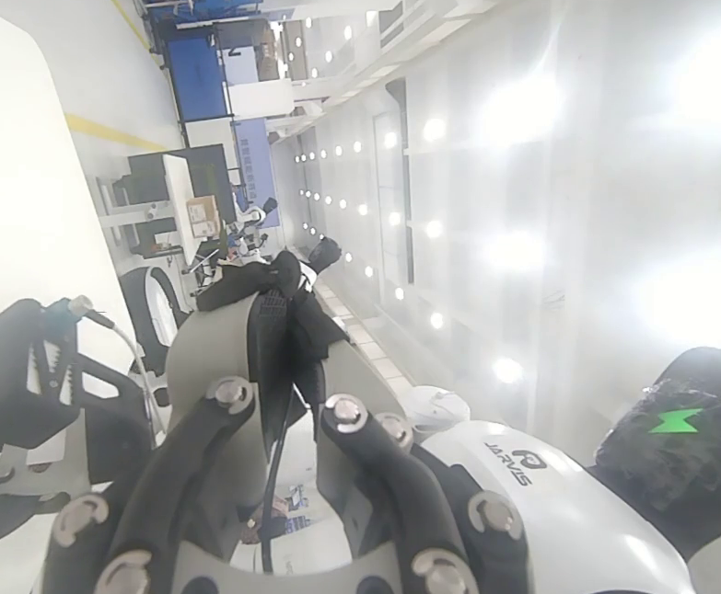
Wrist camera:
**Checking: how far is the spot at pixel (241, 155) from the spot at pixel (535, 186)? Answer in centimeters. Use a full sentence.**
The distance from the spot at pixel (241, 155) to the spot at pixel (535, 186) is 399 cm.

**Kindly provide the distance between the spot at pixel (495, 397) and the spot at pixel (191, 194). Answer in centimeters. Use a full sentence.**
In the real scene, the spot at pixel (495, 397) and the spot at pixel (191, 194) are separated by 430 cm, point to point.

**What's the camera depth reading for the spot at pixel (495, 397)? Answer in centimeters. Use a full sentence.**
The estimated depth of the spot at pixel (495, 397) from the camera is 528 cm.

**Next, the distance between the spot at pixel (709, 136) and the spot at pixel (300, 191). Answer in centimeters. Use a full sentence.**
Taking depth into account, the spot at pixel (709, 136) and the spot at pixel (300, 191) are 518 cm apart.

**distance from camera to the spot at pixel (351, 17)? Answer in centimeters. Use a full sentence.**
Looking through the camera, the spot at pixel (351, 17) is about 616 cm away.

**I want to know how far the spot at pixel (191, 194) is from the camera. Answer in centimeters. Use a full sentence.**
Along the camera's viewing axis, the spot at pixel (191, 194) is 249 cm out.

